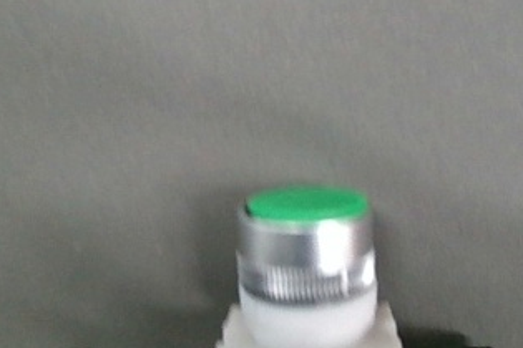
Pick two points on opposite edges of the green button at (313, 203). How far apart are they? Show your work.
Physical span ~ 2.4 cm
Edges: (248, 203), (367, 203)
Apparent span = 367 - 248 = 119 px
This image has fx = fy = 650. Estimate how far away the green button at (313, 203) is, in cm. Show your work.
Depth = focal length * physical span / apparent span = 650 * 2.4 / 119 = 13.1 cm
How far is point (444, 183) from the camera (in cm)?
14.2
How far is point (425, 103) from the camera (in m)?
0.140
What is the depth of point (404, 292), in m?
0.146
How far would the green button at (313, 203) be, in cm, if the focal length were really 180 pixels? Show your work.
Depth = focal length * physical span / apparent span = 180 * 2.4 / 119 = 3.6 cm
